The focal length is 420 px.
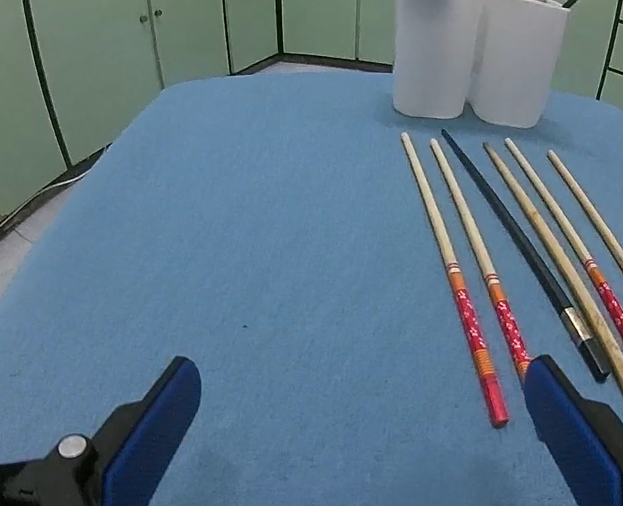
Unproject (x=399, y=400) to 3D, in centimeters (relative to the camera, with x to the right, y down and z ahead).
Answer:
(3.4, 5.9, 15.4)

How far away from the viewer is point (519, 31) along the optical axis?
269mm

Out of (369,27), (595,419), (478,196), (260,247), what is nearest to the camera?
(595,419)

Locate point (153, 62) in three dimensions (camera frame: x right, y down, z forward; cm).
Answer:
(-63.8, -73.0, 141.3)

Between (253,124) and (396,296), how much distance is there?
0.222m

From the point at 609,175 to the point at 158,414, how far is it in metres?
0.349

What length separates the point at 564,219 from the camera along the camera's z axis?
0.734ft

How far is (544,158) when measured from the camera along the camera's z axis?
29.1cm

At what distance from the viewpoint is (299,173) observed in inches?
11.13

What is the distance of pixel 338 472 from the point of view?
0.439 ft

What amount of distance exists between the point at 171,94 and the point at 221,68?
5.057 ft

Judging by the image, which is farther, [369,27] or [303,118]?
[369,27]

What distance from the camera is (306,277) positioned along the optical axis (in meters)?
0.209

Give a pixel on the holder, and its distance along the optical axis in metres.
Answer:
[475, 52], 0.298 metres

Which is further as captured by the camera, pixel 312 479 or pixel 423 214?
pixel 423 214

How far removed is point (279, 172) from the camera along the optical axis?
0.936 feet

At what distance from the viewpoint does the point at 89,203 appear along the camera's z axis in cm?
27.8

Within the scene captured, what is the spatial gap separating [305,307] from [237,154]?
0.535 feet
